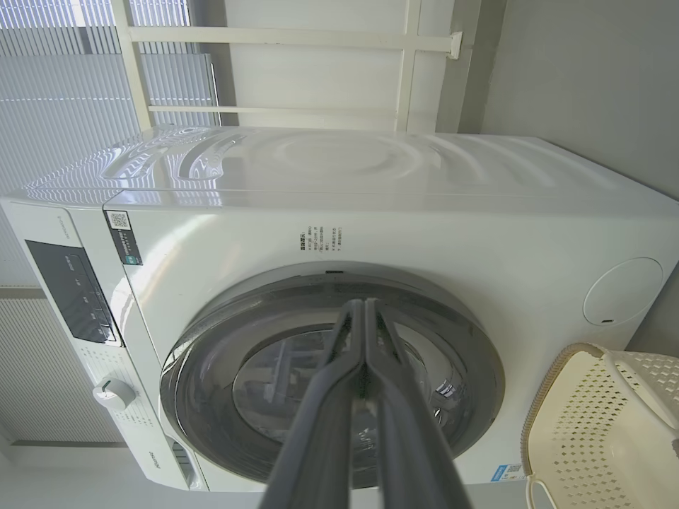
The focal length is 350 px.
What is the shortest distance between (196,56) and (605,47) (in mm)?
1005

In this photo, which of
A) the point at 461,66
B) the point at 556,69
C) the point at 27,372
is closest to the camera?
the point at 556,69

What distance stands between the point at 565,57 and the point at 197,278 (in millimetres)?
747

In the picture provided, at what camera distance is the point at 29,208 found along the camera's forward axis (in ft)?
1.156

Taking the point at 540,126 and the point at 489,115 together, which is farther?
the point at 489,115

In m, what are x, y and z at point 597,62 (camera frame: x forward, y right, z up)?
(0.543, 0.430, 0.321)

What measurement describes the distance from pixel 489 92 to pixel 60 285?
105.2cm

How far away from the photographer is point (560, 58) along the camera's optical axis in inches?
25.15

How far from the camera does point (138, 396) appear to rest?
49.9 cm

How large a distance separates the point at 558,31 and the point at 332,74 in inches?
23.94

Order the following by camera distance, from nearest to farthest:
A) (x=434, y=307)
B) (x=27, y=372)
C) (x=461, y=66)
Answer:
(x=434, y=307) → (x=461, y=66) → (x=27, y=372)

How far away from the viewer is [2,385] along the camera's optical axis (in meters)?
1.615

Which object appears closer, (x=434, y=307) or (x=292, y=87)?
(x=434, y=307)

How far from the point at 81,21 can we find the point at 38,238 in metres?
0.985

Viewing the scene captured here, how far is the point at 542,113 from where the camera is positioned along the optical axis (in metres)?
0.699

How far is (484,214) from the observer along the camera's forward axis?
1.133ft

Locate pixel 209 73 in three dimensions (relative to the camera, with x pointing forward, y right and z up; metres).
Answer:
(1.029, -0.385, 0.538)

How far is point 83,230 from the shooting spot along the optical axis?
35.6cm

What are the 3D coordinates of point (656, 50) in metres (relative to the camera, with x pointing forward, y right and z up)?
(0.433, 0.433, 0.280)

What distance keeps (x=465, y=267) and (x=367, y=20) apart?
0.896m

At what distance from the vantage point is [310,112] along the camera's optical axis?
1.079 metres

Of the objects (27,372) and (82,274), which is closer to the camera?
(82,274)

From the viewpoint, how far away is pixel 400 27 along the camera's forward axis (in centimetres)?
97.5
